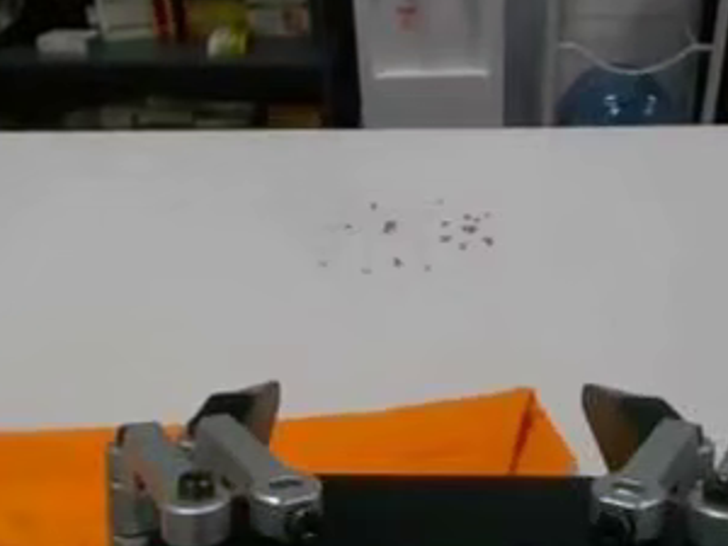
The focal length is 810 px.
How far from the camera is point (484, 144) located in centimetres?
64.2

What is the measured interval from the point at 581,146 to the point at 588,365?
0.823 feet

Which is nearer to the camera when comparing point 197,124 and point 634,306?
point 634,306

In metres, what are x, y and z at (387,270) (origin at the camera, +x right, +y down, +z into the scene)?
(0.015, -0.002, 0.519)

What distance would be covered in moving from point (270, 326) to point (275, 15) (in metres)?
1.478

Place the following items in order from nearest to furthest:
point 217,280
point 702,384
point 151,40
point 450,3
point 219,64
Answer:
1. point 702,384
2. point 217,280
3. point 450,3
4. point 219,64
5. point 151,40

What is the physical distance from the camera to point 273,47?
178.1 centimetres

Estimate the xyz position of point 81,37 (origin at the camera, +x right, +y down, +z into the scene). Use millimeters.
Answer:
(-653, -545, 1844)

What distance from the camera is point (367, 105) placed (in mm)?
1657

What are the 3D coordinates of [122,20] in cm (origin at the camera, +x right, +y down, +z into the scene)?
(-56.8, -59.5, 187.4)

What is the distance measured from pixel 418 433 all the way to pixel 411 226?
0.190 metres

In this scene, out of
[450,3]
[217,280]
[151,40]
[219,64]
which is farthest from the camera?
[151,40]

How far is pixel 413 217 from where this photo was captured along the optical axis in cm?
56.7

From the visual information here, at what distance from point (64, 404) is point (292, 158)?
280 mm

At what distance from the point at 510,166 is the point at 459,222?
3.42 inches

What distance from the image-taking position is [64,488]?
1.292ft

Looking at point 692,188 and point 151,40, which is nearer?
point 692,188

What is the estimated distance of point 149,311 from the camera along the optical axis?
19.85 inches

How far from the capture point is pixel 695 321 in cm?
45.6

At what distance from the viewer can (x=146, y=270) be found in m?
0.541

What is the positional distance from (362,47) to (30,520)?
4.414ft

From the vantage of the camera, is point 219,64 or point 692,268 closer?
point 692,268

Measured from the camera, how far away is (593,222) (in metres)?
0.543
